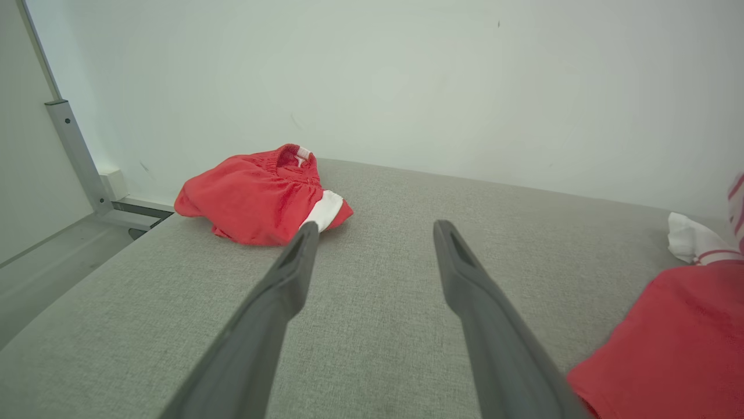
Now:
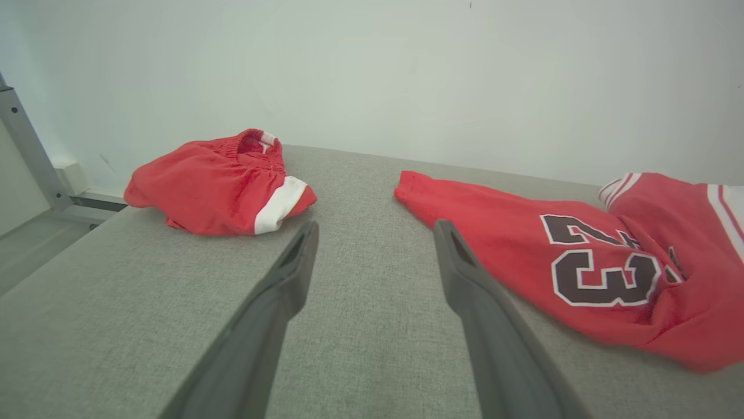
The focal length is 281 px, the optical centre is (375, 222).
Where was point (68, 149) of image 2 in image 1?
[112, 157]
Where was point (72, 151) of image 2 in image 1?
[116, 159]
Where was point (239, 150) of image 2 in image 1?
[278, 164]
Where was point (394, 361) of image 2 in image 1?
[430, 373]
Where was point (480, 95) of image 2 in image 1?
[507, 110]
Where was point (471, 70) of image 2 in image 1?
[498, 86]
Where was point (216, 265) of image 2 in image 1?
[260, 273]
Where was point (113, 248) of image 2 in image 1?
[165, 254]
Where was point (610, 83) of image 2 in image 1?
[642, 99]
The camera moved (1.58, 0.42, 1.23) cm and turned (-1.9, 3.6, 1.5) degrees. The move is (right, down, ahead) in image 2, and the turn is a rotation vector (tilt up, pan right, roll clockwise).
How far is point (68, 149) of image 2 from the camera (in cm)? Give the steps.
Same point in image 1: (112, 157)
Lens distortion: too large to triangulate
Depth ≈ 68.7 cm
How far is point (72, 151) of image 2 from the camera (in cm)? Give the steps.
Same point in image 1: (116, 159)
Lens distortion: too large to triangulate
Depth ≈ 68.9 cm
